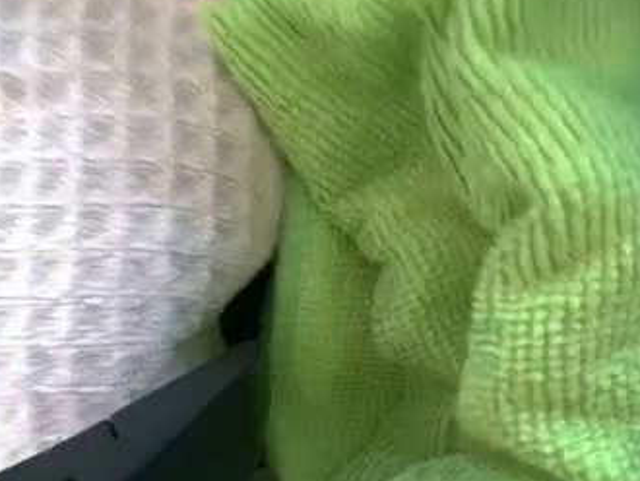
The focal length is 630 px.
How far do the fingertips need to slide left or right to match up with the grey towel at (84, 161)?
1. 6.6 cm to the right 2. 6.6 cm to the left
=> 2
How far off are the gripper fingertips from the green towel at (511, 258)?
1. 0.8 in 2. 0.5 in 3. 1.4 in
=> 3
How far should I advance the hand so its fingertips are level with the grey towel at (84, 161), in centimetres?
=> 1.3 cm
